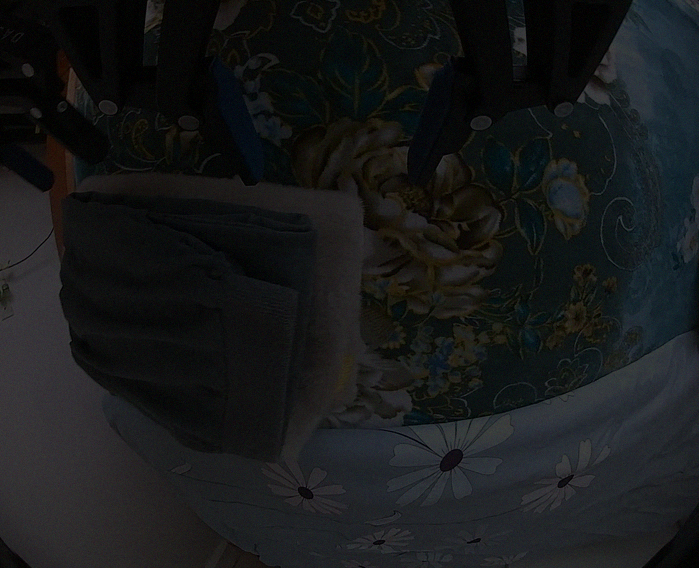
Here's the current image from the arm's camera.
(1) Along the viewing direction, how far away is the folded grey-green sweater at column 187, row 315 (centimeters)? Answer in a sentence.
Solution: That's 16.0cm.
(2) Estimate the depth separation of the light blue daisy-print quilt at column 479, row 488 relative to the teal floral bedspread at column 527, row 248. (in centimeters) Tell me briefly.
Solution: Approximately 6.1cm.
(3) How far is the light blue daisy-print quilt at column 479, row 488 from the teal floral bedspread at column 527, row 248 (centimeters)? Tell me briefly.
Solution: Somewhere around 36.4cm.
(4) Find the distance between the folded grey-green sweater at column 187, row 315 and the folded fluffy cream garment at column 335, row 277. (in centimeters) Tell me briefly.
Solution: Looks like 10.5cm.
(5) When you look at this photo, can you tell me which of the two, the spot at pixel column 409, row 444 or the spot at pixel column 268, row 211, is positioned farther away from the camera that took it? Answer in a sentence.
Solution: It would be the spot at pixel column 409, row 444.
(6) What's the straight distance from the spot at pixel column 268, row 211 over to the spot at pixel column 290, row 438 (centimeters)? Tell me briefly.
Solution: Approximately 18.0cm.
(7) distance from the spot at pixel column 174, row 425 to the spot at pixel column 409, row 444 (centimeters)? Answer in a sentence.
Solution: That's roughly 29.6cm.
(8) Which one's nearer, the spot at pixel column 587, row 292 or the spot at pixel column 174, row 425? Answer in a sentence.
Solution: The spot at pixel column 174, row 425 is closer to the camera.
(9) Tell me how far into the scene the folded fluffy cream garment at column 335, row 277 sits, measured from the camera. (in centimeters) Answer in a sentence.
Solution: Its depth is about 21.0cm.
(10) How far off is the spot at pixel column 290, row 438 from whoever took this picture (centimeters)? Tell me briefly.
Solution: Roughly 21.6cm.
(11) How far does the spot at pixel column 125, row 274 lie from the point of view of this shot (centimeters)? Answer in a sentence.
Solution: It's about 15.8cm away.
